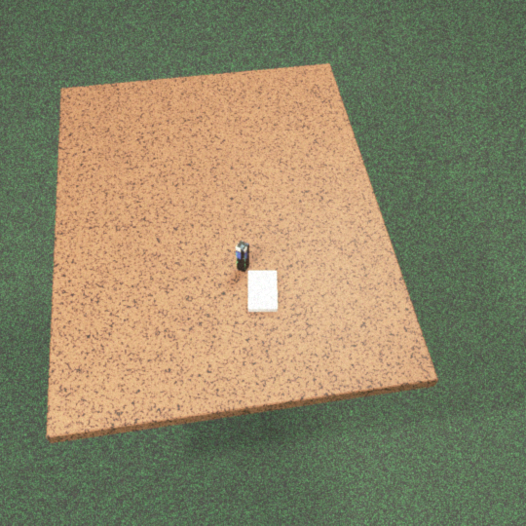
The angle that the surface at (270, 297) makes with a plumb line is 90 degrees.
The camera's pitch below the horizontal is 55 degrees.
